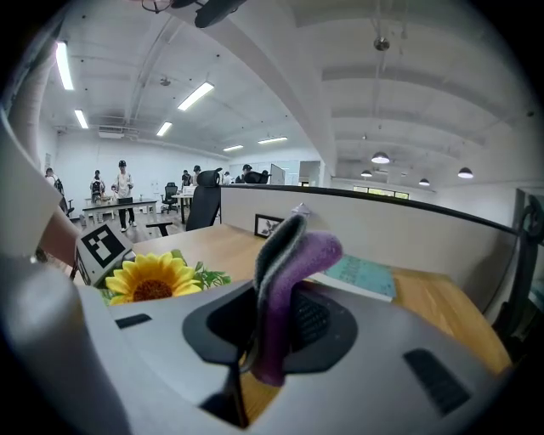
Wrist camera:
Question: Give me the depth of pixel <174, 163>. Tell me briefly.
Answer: Around 420 centimetres.

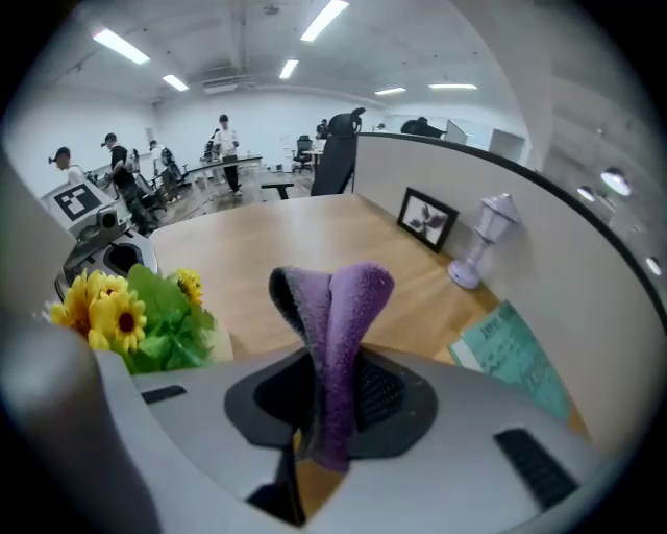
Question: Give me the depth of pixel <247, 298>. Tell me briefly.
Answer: Around 22 centimetres.

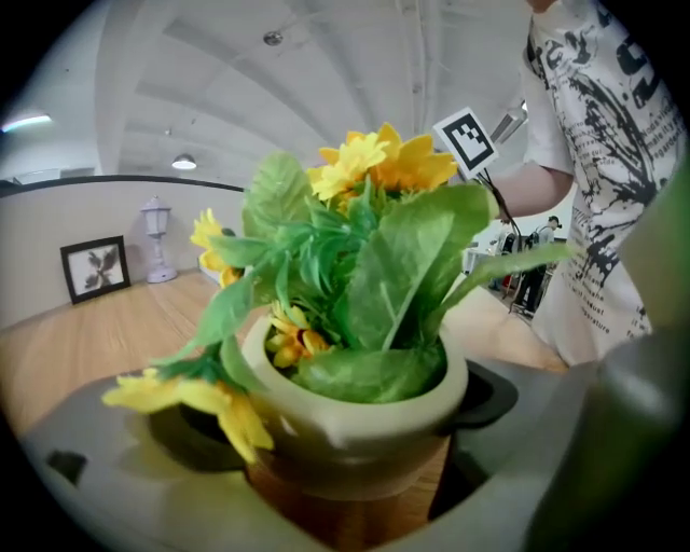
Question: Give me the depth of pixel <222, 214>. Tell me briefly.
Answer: Around 42 centimetres.

